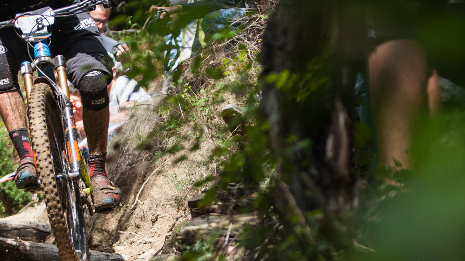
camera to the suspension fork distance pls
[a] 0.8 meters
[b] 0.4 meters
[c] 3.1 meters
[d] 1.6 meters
[c]
